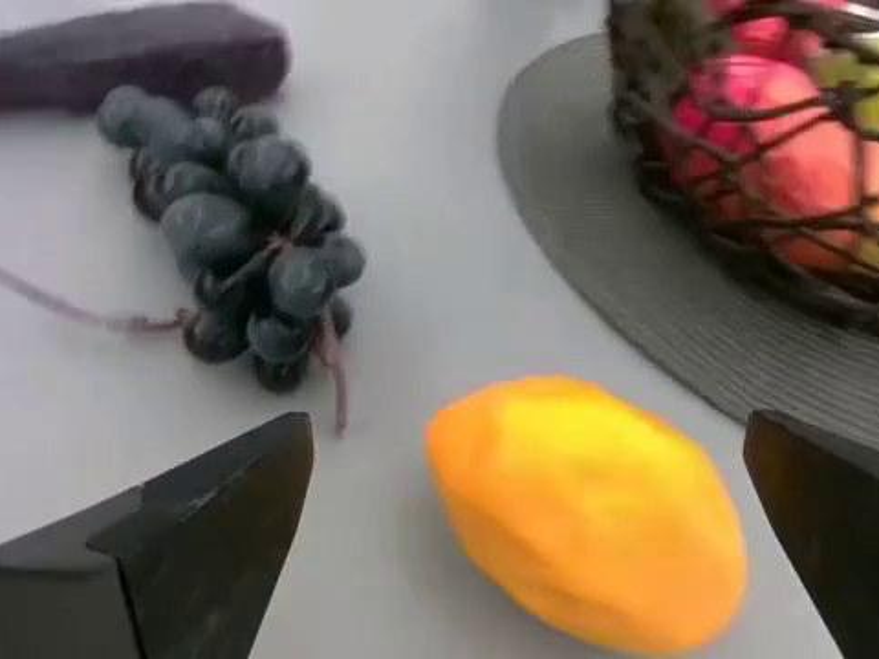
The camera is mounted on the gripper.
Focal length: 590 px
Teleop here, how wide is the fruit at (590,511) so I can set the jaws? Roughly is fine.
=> about 5 cm
